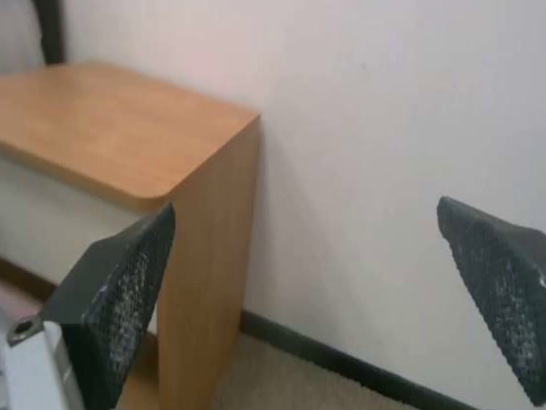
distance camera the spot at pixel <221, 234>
553 mm.
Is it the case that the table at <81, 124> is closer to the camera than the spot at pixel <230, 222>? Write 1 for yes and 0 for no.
1
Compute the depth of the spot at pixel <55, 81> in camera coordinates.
542 mm.
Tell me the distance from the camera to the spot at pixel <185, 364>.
521 mm.
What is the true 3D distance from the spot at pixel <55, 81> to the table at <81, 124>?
162 mm.
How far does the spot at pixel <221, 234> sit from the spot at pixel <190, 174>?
164 mm.
